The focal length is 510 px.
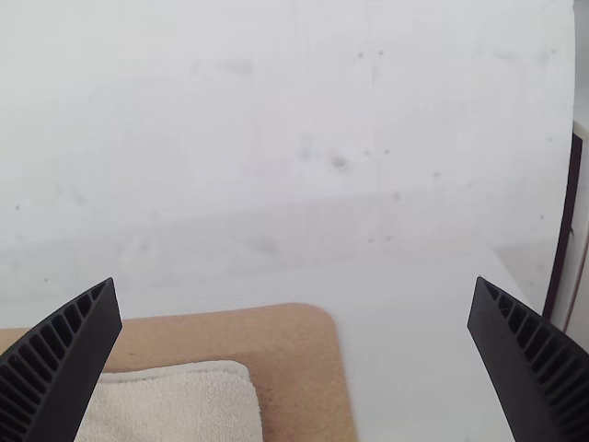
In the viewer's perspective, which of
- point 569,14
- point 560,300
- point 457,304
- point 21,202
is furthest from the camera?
point 560,300

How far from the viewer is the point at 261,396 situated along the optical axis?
365 mm

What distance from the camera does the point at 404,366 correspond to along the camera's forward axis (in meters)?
0.378

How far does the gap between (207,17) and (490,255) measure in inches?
17.93

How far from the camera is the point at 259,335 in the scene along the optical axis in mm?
426

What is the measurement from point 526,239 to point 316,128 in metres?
0.416

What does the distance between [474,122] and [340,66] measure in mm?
218

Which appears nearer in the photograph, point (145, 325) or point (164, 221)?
point (145, 325)

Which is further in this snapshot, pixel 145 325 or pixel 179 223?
pixel 179 223

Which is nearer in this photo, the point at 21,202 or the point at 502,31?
the point at 502,31

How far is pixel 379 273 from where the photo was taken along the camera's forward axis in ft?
1.597

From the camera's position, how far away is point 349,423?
1.094ft

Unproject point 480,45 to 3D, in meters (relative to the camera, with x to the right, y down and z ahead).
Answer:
(0.256, -0.266, 0.636)

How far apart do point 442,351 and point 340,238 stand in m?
0.404

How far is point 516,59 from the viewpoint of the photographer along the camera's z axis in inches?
25.43

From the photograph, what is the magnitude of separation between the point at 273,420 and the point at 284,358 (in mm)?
65

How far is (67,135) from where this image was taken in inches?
26.18

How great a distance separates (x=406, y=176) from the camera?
2.406ft

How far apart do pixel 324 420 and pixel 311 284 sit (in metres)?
0.167

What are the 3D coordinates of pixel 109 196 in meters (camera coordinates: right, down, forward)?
(-0.289, -0.054, 0.719)

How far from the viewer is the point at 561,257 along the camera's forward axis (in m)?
0.835

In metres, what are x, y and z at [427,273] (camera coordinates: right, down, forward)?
(0.121, 0.040, 0.475)

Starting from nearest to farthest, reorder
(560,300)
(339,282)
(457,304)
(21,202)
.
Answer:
1. (457,304)
2. (339,282)
3. (21,202)
4. (560,300)
